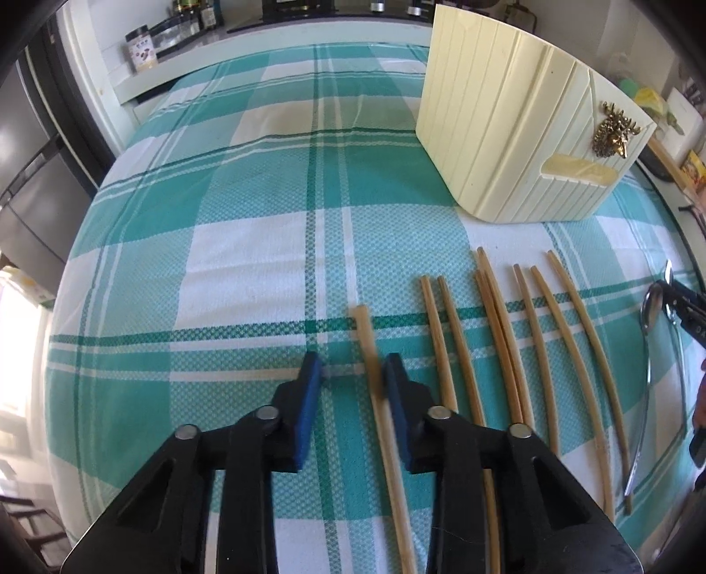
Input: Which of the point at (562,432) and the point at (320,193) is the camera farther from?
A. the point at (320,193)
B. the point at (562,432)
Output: A
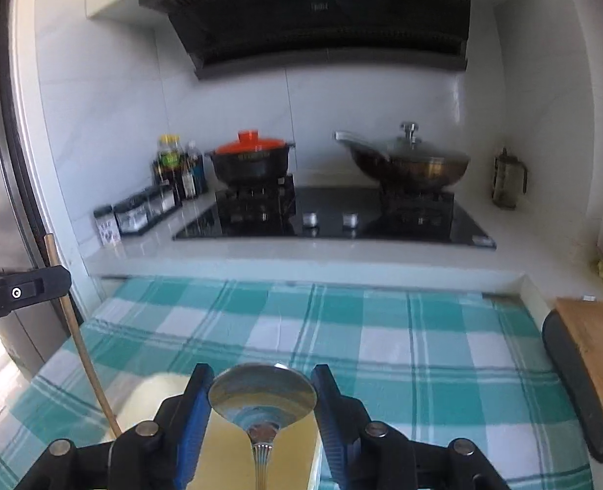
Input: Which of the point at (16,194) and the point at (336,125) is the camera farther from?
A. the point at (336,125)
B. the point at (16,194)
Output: A
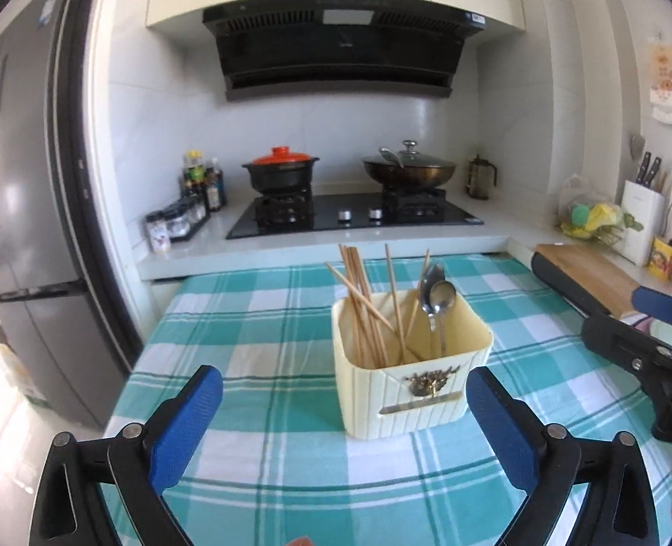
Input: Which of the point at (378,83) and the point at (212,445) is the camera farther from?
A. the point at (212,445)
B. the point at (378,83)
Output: B
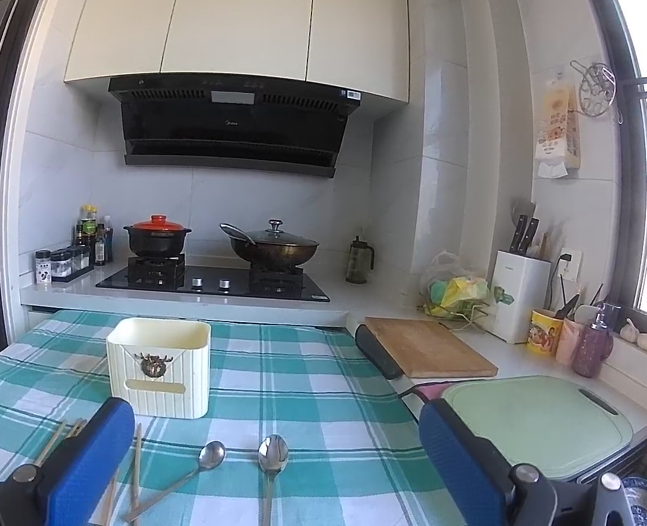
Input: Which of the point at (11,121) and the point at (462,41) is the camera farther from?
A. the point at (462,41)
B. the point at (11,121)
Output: A
